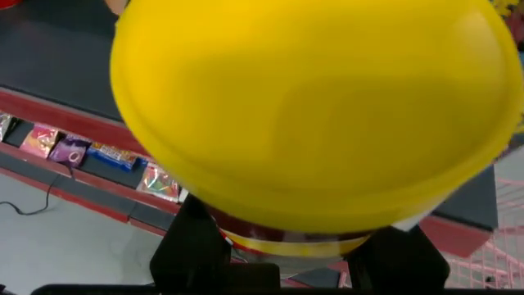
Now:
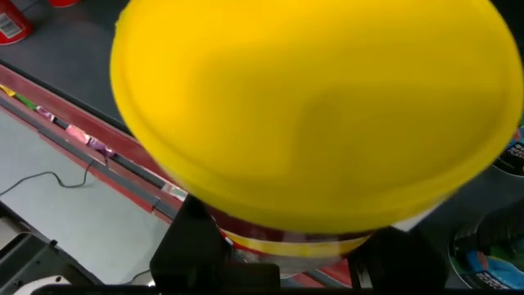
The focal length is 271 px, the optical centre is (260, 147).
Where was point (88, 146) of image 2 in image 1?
[48, 160]
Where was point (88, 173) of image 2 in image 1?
[50, 195]
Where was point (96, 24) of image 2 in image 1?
[47, 24]
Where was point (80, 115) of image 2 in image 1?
[49, 108]
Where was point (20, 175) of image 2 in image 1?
out of view
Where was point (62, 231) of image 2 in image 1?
[29, 261]
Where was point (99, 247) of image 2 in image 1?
[75, 270]
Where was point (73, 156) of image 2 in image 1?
[30, 180]
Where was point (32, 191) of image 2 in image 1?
out of view
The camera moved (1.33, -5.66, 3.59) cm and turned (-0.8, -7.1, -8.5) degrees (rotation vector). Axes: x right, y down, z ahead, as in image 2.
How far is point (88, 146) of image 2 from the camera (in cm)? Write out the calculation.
Same point in image 1: (48, 160)
Lens distortion: small
With the camera's turn undone = (48, 160) rotated by (0.8, 7.1, 8.5) degrees = (98, 129)
Disparity in y = 129 - 146 = -17 px
Pixels from centre = 129 - 147 = -18 px
Depth = (focal length * move down - pixels from centre * move ahead) / disparity = (271 * (-5.66) - (-18) * 3.59) / (-17) = (-1533.86 - (-64.62)) / (-17) = -1469.24 / (-17) = 86.4 cm
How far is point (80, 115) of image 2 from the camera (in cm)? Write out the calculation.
Same point in image 1: (49, 108)
Lens distortion: small
With the camera's turn undone = (49, 108) rotated by (0.8, 7.1, 8.5) degrees = (105, 81)
Disparity in y = 81 - 115 = -34 px
Pixels from centre = 81 - 147 = -66 px
Depth = (focal length * move down - pixels from centre * move ahead) / disparity = (271 * (-5.66) - (-66) * 3.59) / (-34) = (-1533.86 - (-236.94)) / (-34) = -1296.92 / (-34) = 38.1 cm
